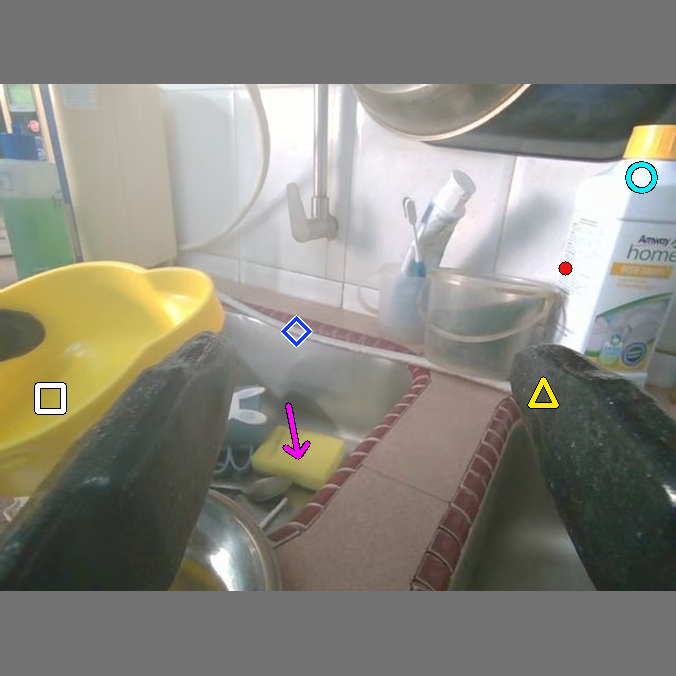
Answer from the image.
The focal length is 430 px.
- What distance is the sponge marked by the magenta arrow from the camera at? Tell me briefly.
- The sponge marked by the magenta arrow sits about 50 cm away.
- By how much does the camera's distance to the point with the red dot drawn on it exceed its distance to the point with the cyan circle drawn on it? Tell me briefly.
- by 7 cm
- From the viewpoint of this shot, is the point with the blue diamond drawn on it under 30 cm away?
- no
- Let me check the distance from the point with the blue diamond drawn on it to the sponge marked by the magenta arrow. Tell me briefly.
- Just about 15 cm.
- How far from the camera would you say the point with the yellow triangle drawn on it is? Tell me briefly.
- 9 cm, roughly.
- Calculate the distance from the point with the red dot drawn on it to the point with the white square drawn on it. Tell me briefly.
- About 40 cm.
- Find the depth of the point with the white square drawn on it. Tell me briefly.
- The depth is 21 cm.
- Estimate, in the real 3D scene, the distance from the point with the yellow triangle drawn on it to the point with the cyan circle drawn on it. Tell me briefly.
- Roughly 32 cm in a straight line.
